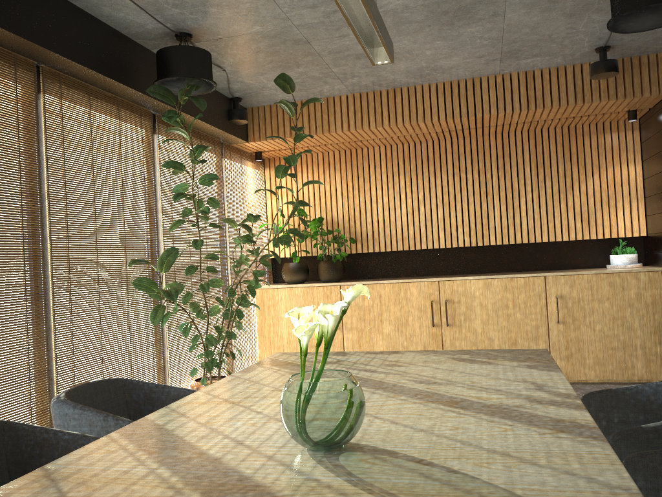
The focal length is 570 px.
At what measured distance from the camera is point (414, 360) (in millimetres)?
3456

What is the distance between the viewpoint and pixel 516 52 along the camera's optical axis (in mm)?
5641

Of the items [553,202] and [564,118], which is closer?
[564,118]

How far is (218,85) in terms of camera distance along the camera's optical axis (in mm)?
6142

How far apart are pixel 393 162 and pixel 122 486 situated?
649 cm

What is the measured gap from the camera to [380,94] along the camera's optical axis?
6.67 m

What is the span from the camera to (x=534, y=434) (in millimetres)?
1956

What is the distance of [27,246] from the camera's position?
3863mm

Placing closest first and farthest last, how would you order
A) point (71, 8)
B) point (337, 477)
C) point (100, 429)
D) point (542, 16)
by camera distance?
point (337, 477), point (100, 429), point (71, 8), point (542, 16)

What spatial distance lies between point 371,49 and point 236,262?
3089mm

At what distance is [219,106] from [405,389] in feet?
14.9

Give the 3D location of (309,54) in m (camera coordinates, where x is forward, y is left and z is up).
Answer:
(5.35, 0.20, 1.81)

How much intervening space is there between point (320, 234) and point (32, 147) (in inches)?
160

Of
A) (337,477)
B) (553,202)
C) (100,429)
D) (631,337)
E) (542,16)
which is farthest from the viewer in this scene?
(553,202)

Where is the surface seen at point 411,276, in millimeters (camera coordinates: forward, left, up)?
(7863, -1104, -377)

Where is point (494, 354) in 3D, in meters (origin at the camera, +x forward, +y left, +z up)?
(3.52, -1.00, -0.65)

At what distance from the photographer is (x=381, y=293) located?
7154mm

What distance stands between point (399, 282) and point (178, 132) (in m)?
3.19

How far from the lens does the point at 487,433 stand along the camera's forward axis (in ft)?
6.53

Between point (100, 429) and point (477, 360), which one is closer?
point (100, 429)

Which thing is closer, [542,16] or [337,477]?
[337,477]

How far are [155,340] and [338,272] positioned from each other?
9.35 ft

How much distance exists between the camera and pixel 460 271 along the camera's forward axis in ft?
25.2
